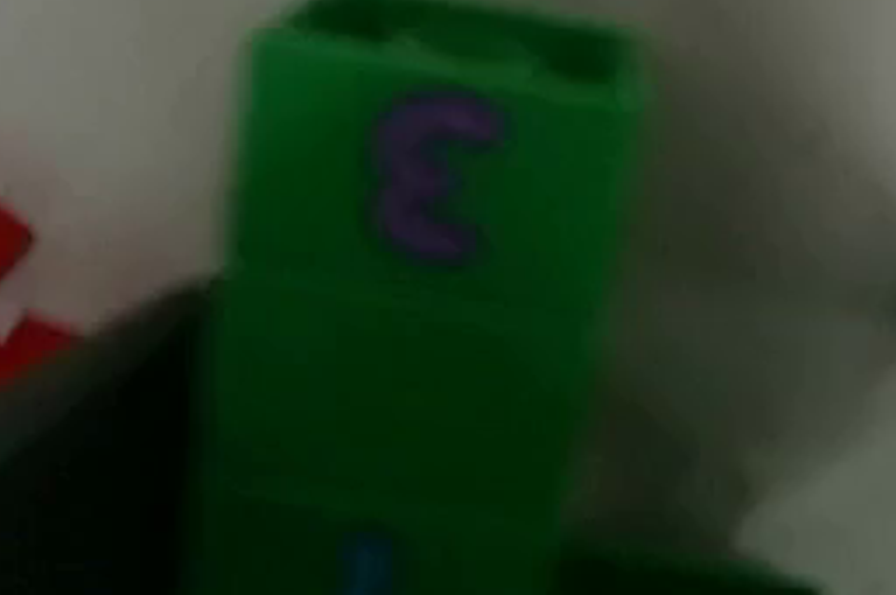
Does a 4 cm opening suffice to grasp the small green square brick near (442, 145) across its width? Return JSON.

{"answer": true}

distance from camera to the small green square brick near (442, 145) in cm? Return JSON.

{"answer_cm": 10.2}

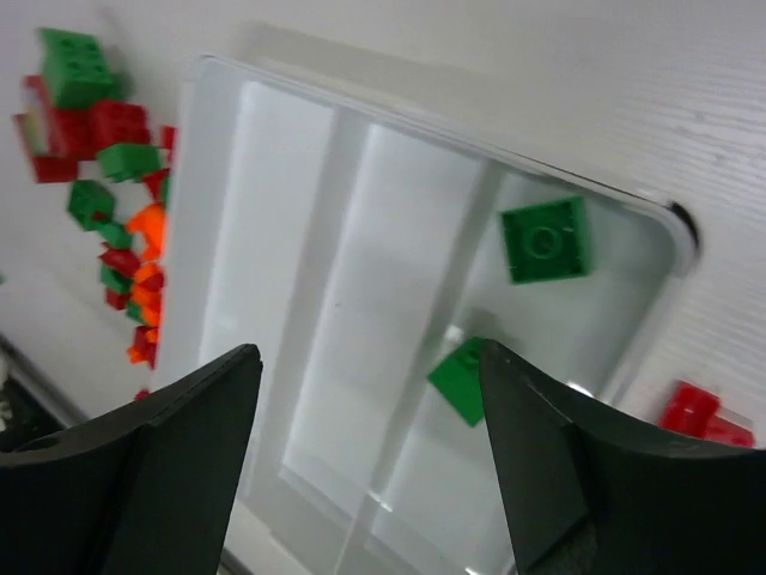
Does a 2 cm opening suffice to grasp the green lego near (546, 234) across its width? Return JSON.

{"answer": false}

distance from camera to the green lego near (546, 234) in cm? Return JSON.

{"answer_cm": 19.1}

